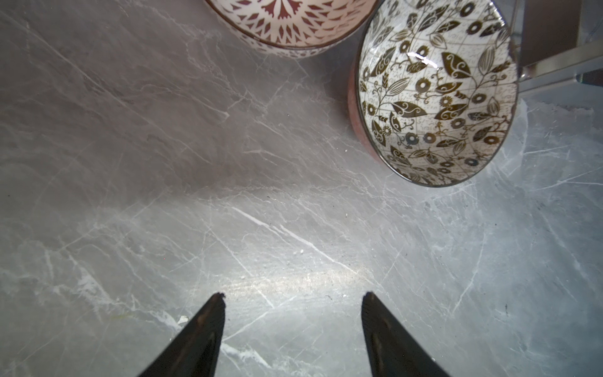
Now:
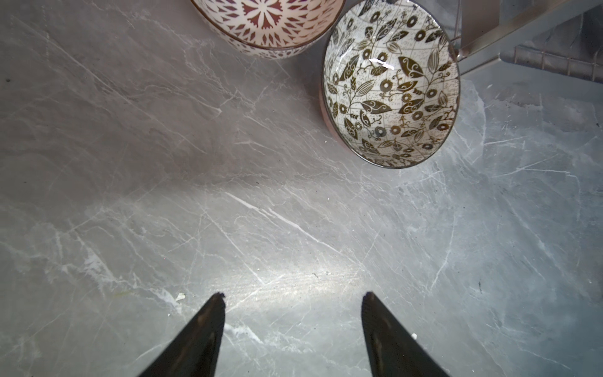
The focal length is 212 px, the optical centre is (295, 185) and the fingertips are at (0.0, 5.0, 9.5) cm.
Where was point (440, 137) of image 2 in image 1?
[488, 153]
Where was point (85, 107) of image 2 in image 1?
[73, 110]
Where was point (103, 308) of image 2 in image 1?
[100, 331]
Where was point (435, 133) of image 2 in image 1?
[481, 147]
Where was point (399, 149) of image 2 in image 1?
[435, 161]
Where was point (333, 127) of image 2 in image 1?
[365, 132]
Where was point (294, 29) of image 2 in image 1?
[317, 19]
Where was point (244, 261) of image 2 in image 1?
[252, 283]
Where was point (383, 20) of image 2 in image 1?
[432, 6]
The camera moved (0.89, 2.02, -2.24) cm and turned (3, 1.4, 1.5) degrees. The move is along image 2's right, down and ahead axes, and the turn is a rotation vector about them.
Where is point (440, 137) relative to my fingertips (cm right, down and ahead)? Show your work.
In image 1: (488, 153)
Lens distortion: small
Without the rotation = (488, 153) rotated by (-3, -1.4, -1.5) degrees = (477, 160)
Shift in x = 477 - 440 = 37 px
Pixels from centre = 477 - 295 = 182 px
Depth = (focal length * move right - pixels from centre * move ahead) / shift = (212 * 0.89 - 182 * (-2.24)) / 37 = (188.68 - (-407.68)) / 37 = 596.36 / 37 = 16.1 cm
Right of the camera ≈ 11.1 cm
Down from the camera ≈ -3.4 cm
From the fingertips = (right, down, depth) - fingertips = (11.1, -3.4, 16.1) - (0.0, 5.0, 9.5) = (11.1, -8.4, 6.6) cm
Between the fingers? no
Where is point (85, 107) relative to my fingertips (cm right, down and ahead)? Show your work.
In image 1: (73, 110)
Lens distortion: small
Without the rotation = (73, 110) rotated by (-3, -1.4, -1.5) degrees = (64, 126)
Shift in x = 64 - 85 = -21 px
Pixels from centre = 64 - 295 = -231 px
Depth = (focal length * move right - pixels from centre * move ahead) / shift = (212 * 0.89 - (-231) * (-2.24)) / (-21) = (188.68 - 517.44) / (-21) = -328.76 / (-21) = 15.7 cm
Right of the camera ≈ -15.6 cm
Down from the camera ≈ -5.4 cm
From the fingertips = (right, down, depth) - fingertips = (-15.6, -5.4, 15.7) - (0.0, 5.0, 9.5) = (-15.6, -10.4, 6.2) cm
Between the fingers? no
